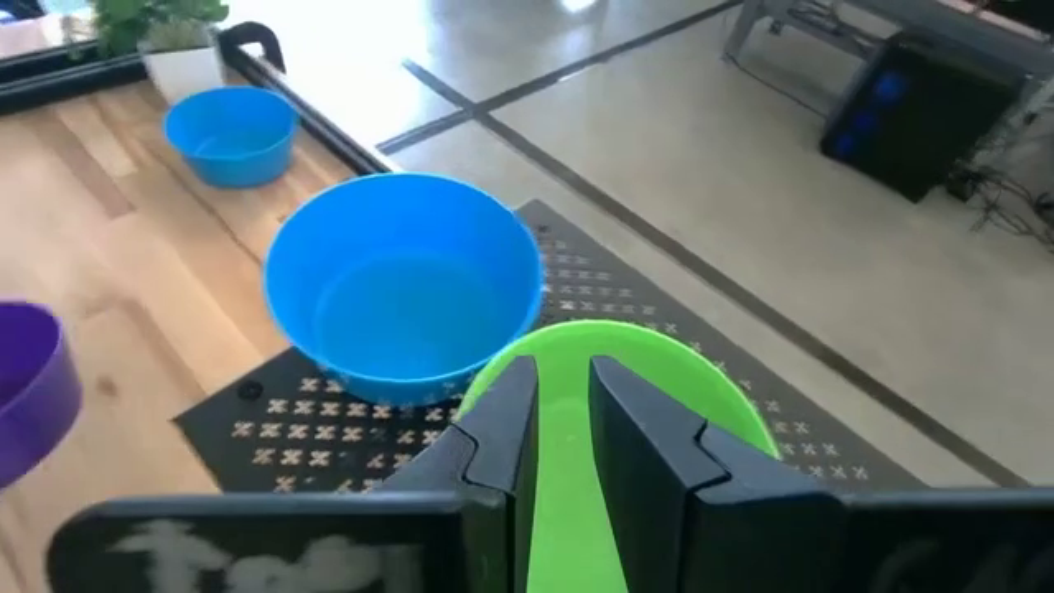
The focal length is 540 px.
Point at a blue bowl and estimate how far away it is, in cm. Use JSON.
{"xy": [404, 264], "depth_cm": 28.6}
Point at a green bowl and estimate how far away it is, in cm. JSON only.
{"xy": [577, 565], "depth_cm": 20.6}
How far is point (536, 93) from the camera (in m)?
2.31
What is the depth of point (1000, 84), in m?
1.88
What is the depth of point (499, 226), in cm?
26.7
